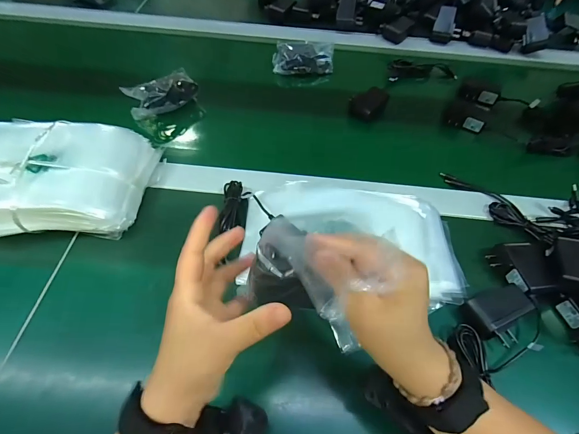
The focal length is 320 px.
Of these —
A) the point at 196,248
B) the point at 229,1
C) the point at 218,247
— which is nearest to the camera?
the point at 196,248

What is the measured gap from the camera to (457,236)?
1.423 ft

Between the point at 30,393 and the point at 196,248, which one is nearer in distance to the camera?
the point at 196,248

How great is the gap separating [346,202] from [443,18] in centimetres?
58.5

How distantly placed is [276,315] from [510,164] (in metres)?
0.56

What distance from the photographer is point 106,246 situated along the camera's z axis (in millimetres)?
449

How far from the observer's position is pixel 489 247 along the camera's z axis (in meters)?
0.42

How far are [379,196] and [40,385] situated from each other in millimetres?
468

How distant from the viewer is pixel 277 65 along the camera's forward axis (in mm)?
671

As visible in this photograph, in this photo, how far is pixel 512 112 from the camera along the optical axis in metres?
0.60

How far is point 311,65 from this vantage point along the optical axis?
67.0 centimetres

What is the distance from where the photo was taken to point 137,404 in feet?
0.70

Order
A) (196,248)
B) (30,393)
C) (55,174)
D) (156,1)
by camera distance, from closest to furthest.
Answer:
1. (196,248)
2. (30,393)
3. (55,174)
4. (156,1)

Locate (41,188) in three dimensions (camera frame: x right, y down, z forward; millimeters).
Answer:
(-307, -33, 411)

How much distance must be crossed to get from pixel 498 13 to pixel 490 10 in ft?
0.09

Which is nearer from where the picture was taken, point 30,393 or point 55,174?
point 30,393

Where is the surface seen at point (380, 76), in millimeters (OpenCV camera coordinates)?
(194, -295, 681)

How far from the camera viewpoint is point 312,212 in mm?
423

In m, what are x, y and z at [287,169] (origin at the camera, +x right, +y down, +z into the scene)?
(-0.003, -0.127, 0.872)

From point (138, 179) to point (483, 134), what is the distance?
1.961 ft

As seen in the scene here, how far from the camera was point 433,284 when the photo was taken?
0.36 meters

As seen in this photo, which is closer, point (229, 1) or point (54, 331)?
point (54, 331)

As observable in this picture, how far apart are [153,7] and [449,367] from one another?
4.208 ft
